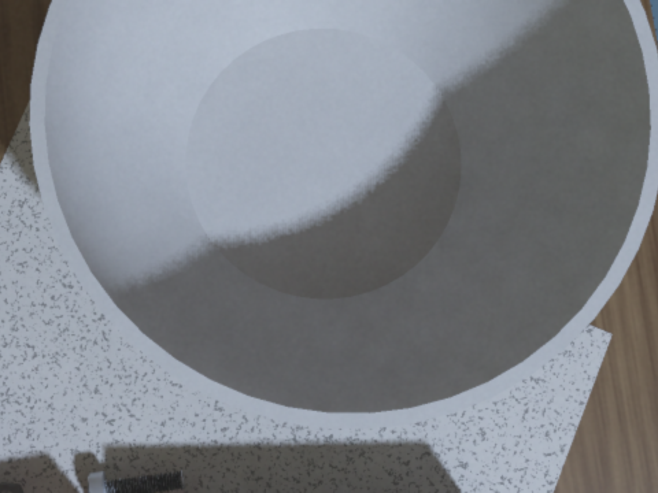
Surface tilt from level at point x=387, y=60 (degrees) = 0°
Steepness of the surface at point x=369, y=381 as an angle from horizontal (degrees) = 66°
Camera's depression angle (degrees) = 81°
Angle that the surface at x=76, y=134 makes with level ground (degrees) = 73°
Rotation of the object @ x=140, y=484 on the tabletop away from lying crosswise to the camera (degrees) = 8°
